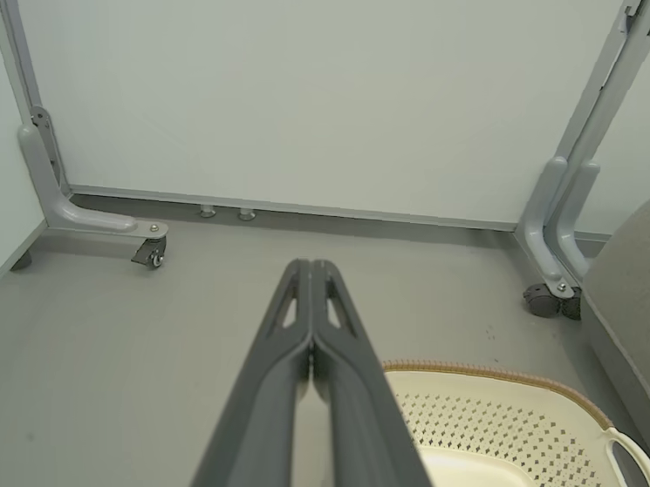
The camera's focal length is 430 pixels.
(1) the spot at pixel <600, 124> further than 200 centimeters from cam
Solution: No.
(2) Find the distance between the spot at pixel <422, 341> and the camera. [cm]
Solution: Around 77.1 centimeters.
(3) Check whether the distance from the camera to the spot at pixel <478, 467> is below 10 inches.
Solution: No.
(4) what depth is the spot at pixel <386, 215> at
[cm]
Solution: 95.0 centimeters.
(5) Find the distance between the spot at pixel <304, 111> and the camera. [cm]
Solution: I'd say 81.8 centimeters.
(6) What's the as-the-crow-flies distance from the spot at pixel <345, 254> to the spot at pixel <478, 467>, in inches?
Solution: It's about 19.7 inches.
